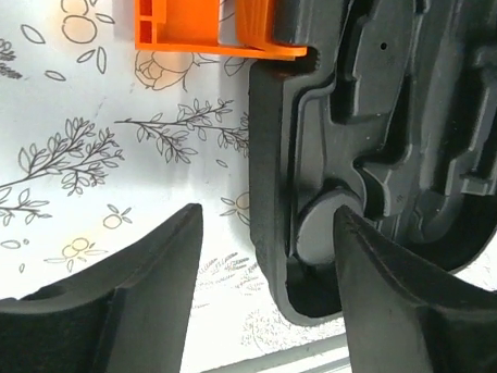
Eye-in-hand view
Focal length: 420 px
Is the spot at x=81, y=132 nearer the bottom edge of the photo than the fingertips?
No.
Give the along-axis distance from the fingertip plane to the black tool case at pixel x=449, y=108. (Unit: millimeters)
62mm.
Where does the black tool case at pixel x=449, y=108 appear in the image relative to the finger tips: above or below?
Above.
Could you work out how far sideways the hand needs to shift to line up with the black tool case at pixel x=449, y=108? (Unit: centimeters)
Right 8.4cm.
